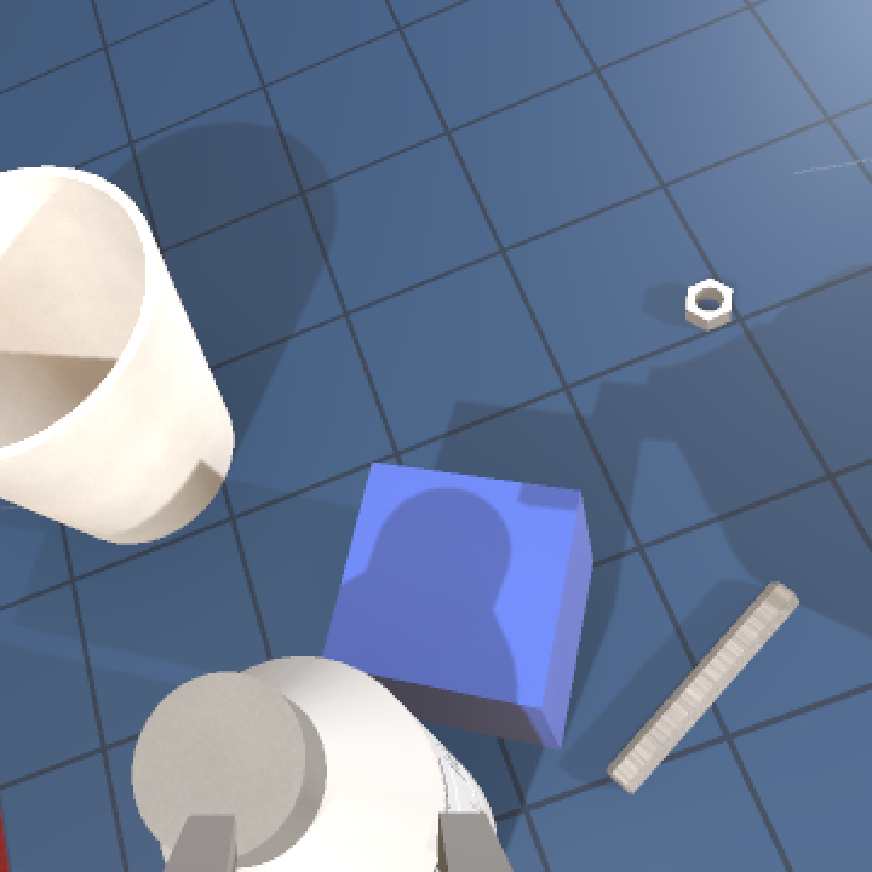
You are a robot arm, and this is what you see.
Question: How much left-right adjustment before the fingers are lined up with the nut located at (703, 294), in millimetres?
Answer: Should be 114mm to the right.

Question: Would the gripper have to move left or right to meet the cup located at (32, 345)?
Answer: Confirmed: left.

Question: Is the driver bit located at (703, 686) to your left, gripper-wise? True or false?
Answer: false

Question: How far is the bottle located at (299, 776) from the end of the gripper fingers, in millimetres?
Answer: The gap is 48mm.

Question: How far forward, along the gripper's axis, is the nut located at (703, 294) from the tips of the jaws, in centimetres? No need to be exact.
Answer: I'd say 23cm.

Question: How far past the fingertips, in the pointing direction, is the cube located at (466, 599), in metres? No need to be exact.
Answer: About 0.13m along the axis.

